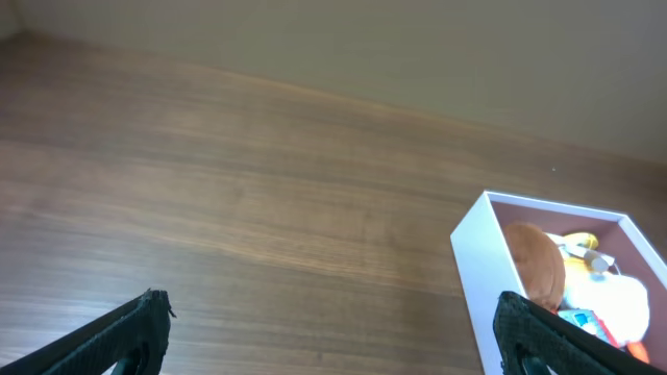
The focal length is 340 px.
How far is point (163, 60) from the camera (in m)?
0.61
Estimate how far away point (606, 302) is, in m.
0.34
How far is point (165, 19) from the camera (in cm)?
57.1
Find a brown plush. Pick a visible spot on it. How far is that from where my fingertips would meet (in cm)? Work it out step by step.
Where the fingertips would meet: pixel (330, 308), depth ≈ 9.5 cm
Brown plush: pixel (534, 249), depth ≈ 35.8 cm
Ahead = object depth − fingertip depth = 35.8 − 9.5 = 26.3 cm
Right of the fingertips ≈ 21.4 cm
Down from the fingertips ≈ 3.1 cm
Straight-line distance = √(ahead² + right² + down²) = √(26.3² + 21.4² + 3.1²) = 34.0 cm
